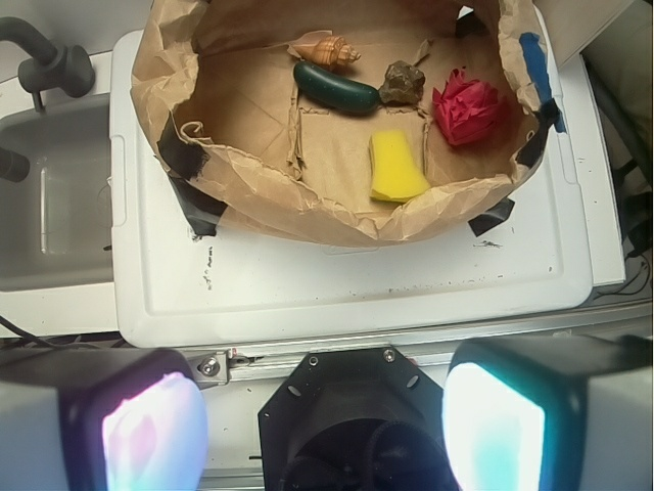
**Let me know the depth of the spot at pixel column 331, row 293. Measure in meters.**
0.28 m.

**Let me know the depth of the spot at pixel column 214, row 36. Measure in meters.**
0.27 m.

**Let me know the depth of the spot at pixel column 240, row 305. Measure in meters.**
0.28 m.

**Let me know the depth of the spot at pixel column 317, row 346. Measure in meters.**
0.27 m.

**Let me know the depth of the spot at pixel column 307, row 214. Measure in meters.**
0.16 m.

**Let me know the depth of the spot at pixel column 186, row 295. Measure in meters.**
0.28 m.

